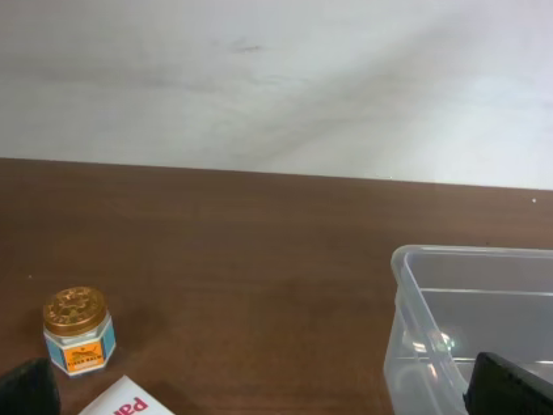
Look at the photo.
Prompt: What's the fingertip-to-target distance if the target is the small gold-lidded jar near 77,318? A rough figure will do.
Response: 9 in.

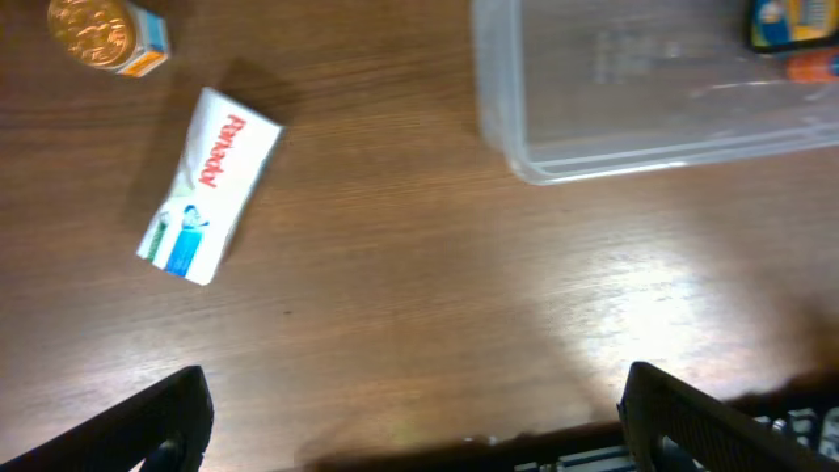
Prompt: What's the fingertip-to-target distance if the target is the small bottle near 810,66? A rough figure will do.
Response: 16 in.

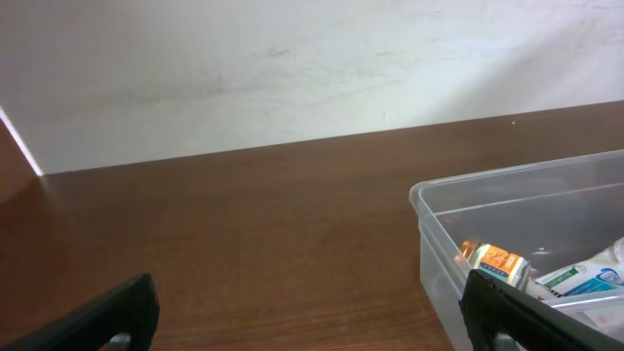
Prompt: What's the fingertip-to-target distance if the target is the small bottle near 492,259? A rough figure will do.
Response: 9 in.

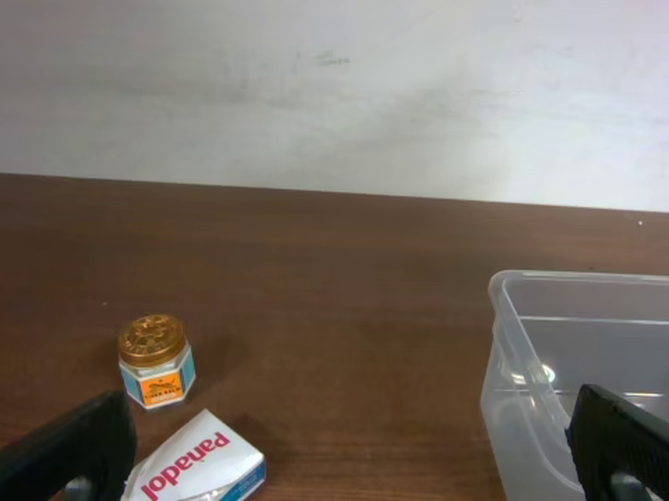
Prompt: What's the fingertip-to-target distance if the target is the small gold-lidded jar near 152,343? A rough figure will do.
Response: 9 in.

